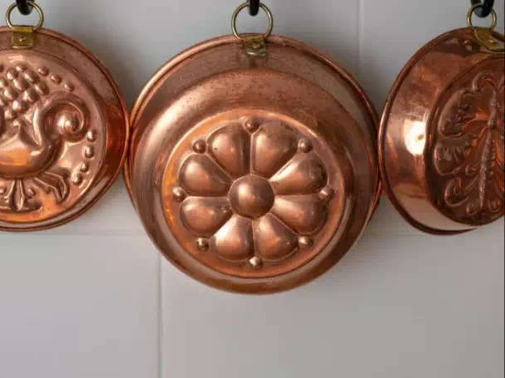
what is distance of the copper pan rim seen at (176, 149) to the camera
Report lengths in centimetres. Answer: 49.2 cm
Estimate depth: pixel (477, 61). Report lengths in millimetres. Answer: 508 mm
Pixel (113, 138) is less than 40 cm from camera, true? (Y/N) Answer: N
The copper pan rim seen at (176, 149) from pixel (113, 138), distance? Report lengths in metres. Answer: 0.039 m
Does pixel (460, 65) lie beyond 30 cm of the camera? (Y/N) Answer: Y
